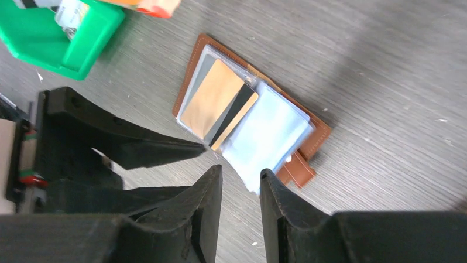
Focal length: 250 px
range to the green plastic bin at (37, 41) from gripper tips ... 31.1 centimetres
